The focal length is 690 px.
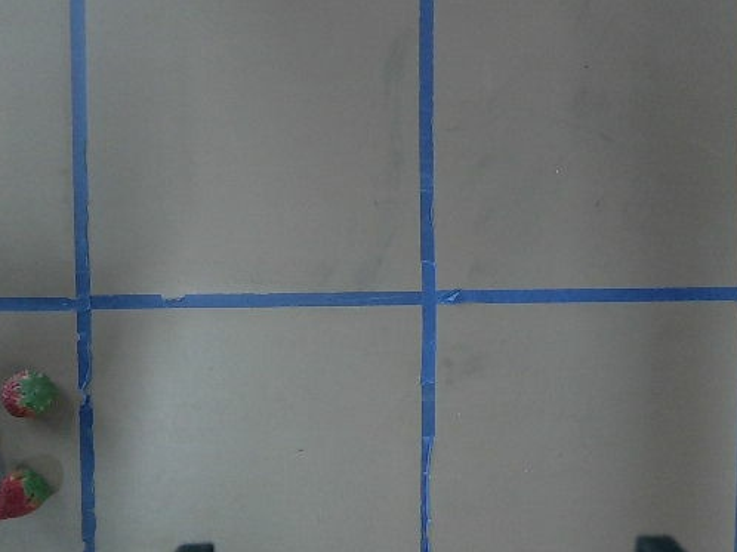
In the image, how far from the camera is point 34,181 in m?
0.480

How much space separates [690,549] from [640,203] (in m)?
0.263

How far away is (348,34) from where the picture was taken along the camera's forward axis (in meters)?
0.492

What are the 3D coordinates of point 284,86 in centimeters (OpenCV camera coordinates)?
(-5.9, -13.3, 49.0)

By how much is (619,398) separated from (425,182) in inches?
8.42

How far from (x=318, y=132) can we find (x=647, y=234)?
250mm

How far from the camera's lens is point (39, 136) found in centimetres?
48.1

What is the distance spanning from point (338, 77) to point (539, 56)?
5.71 inches

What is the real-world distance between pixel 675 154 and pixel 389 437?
0.293 meters

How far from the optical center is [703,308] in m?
0.506

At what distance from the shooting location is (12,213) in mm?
480

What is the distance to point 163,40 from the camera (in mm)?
485

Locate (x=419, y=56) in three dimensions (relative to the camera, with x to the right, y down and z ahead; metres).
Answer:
(0.036, -0.155, 0.495)

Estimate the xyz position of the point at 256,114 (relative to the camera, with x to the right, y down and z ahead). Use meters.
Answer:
(-0.079, -0.113, 0.489)

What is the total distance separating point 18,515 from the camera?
0.460m

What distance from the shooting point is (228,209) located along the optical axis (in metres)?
0.488

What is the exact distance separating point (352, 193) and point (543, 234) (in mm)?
141

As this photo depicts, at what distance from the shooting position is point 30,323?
0.480 metres
